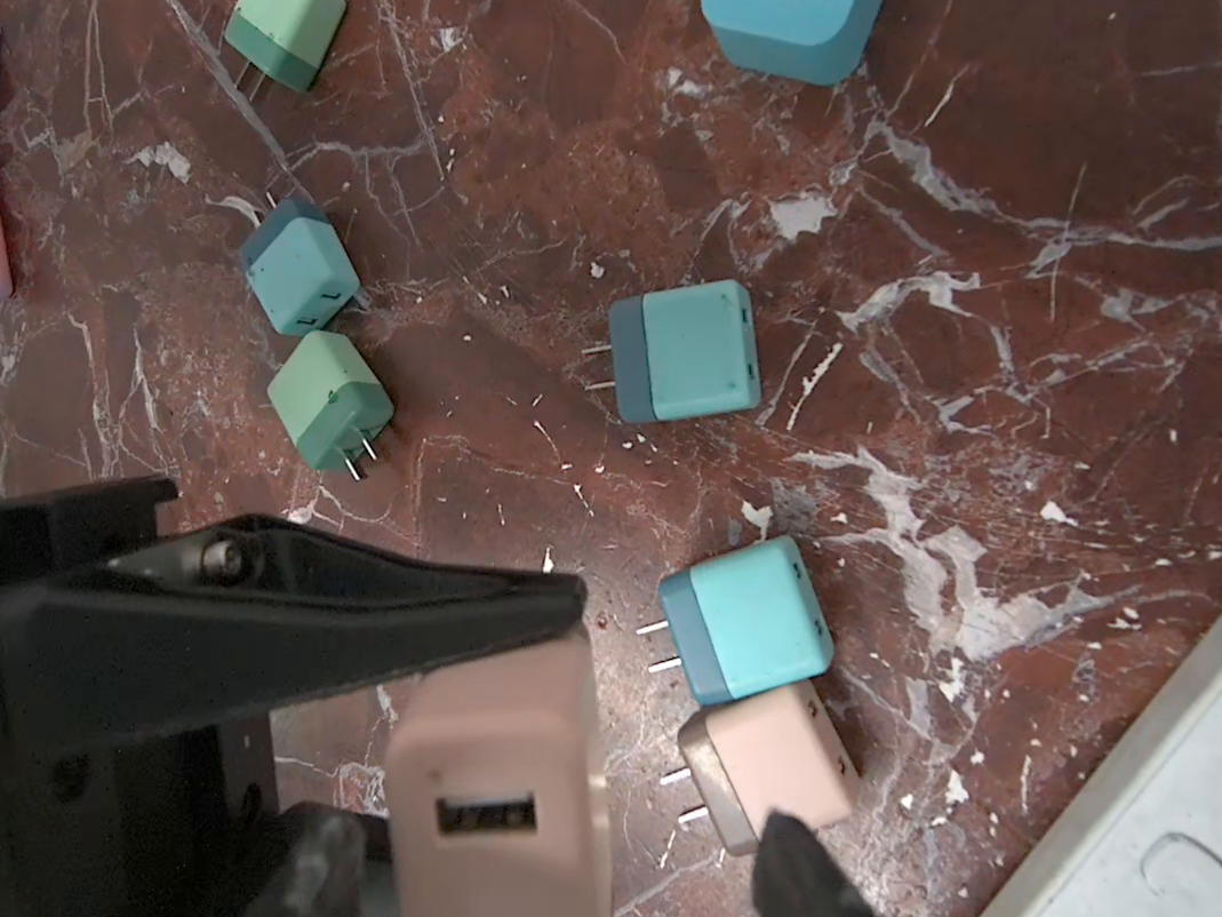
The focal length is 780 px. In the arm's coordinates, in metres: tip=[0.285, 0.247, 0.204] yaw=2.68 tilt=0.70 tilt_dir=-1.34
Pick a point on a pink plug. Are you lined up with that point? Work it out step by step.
Pink plug: pixel (500, 859)
Going straight down, the gripper lands at: (538, 849)
Offset right in the image ≈ -0.005 m
Offset up in the image ≈ -0.001 m
Image right, in the arm's axes = (cos(yaw), sin(yaw)) = (cos(2.68), sin(2.68)) = (-0.895, 0.445)
Image up, in the arm's axes = (-sin(yaw), cos(yaw)) = (-0.445, -0.895)
Move = offset right * image right + offset up * image up = -0.005 * (-0.895, 0.445) + (-0.001) * (-0.445, -0.895) = (0.005, -0.001) m
Goal = tip + move = (0.285, 0.247) + (0.005, -0.001) = (0.290, 0.246) m
Length of the move = sqrt(0.005^2 + (-0.001)^2) = 0.005 m
Lined up (within 0.02 m)? 0.005 < 0.02, so yes
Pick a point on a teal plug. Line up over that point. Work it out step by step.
Teal plug: pixel (751, 627)
Going straight down, the gripper lands at: (538, 849)
Offset right in the image ≈ -0.015 m (measured in the arm's xy plane; from this camera angle, the point appears right of the landing spot)
Offset up in the image ≈ -0.008 m (measured in the arm's xy plane; from this camera angle, the point appears above the landing spot)
Image right, in the arm's axes = (cos(yaw), sin(yaw)) = (cos(2.68), sin(2.68)) = (-0.895, 0.445)
Image up, in the arm's axes = (-sin(yaw), cos(yaw)) = (-0.445, -0.895)
Move = offset right * image right + offset up * image up = -0.015 * (-0.895, 0.445) + (-0.008) * (-0.445, -0.895) = (0.017, 0.000) m
Goal = tip + move = (0.285, 0.247) + (0.017, 0.000) = (0.302, 0.247) m
Length of the move = sqrt(0.017^2 + 0.000^2) = 0.017 m
Lined up before the move (within 0.02 m)? 0.017 < 0.02, so yes
